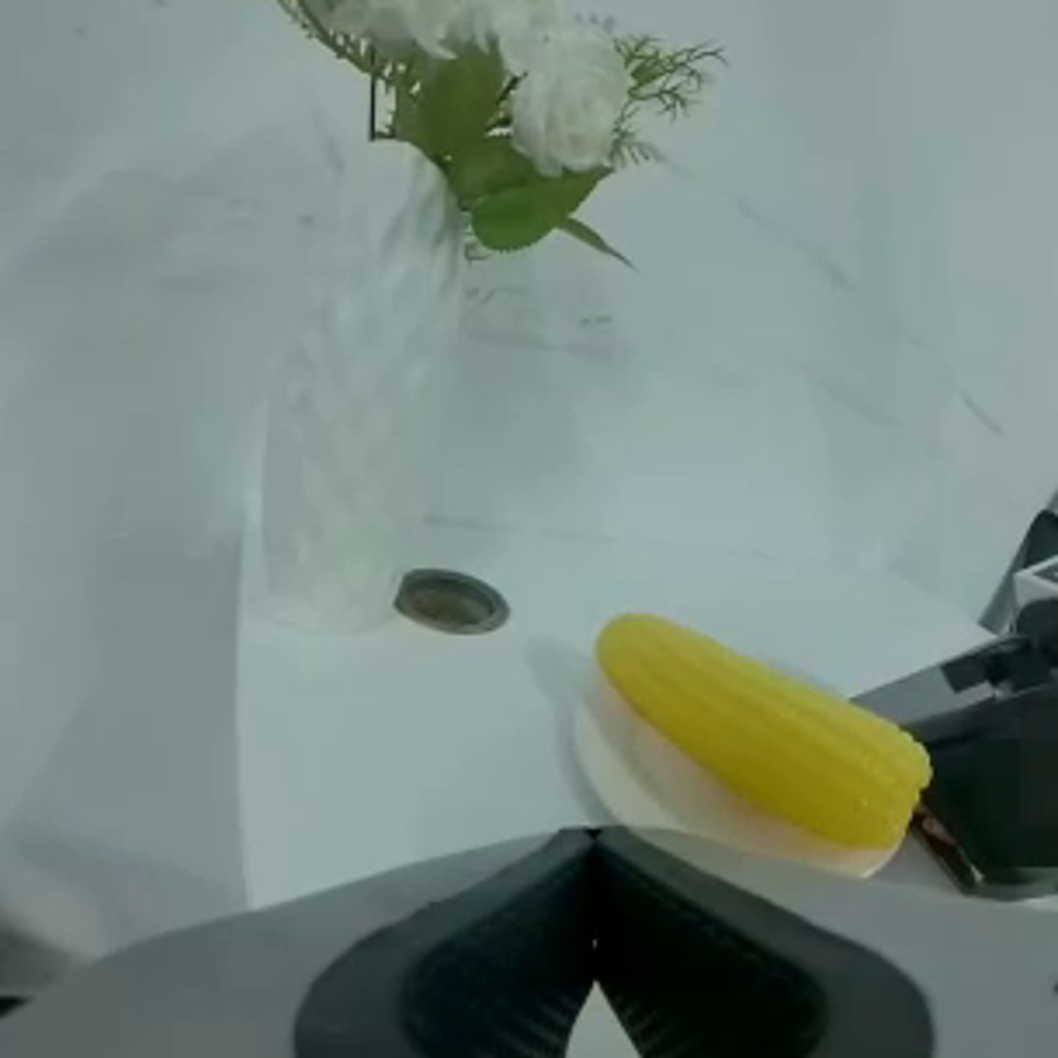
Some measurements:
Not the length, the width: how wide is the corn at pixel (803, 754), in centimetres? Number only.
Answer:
4.8
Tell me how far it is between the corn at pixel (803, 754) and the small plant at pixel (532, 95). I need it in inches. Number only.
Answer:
9.3
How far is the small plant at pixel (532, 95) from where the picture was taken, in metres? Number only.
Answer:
0.124
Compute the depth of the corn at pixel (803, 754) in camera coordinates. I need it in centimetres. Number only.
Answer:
17.7
